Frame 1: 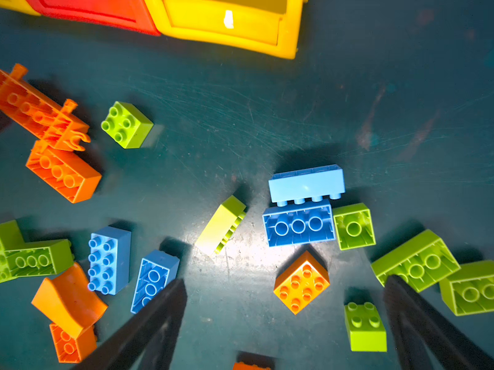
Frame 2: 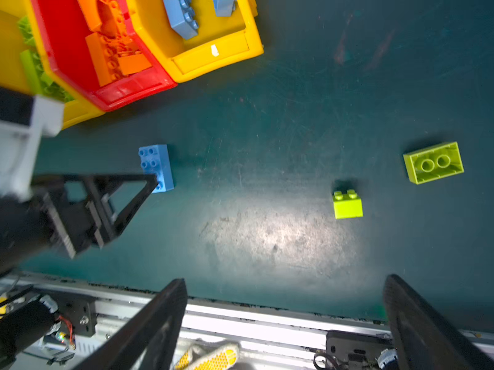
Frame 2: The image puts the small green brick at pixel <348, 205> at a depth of 244 mm.
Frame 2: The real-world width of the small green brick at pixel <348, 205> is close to 32 mm.
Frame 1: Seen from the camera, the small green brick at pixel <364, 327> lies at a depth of 194 mm.
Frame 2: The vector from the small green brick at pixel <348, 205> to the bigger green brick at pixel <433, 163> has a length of 102 mm.
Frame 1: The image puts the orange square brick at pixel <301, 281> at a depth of 203 mm.
